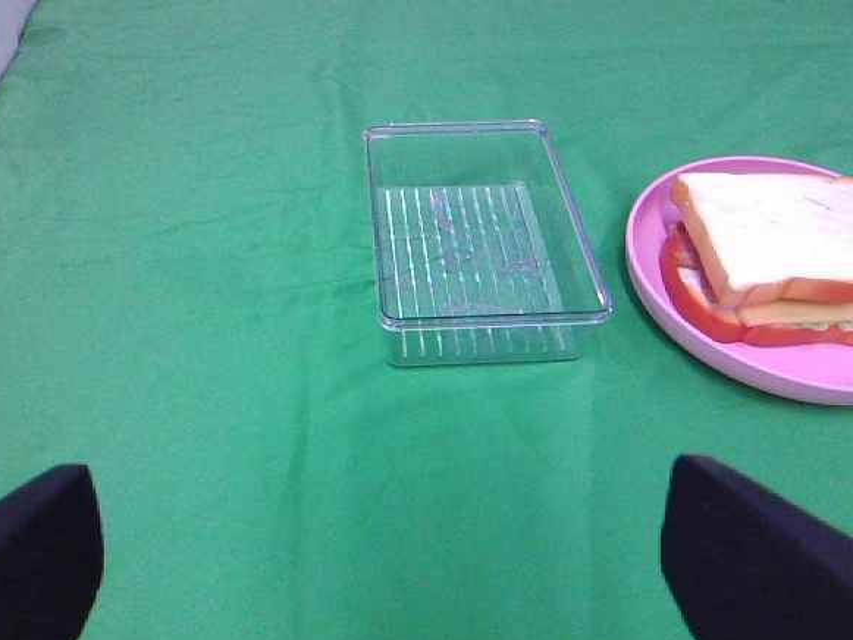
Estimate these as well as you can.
The plate seen at x=805, y=373 is to the right of the end effector, true?
=> Yes
What's the spacing between the jaw tips and the sandwich seen at x=756, y=256? Answer in mm. No need to be exact.
=> 398 millimeters
what is distance of the plate seen at x=805, y=373 to the camera
Answer in mm. No need to be exact.
=> 438 millimeters
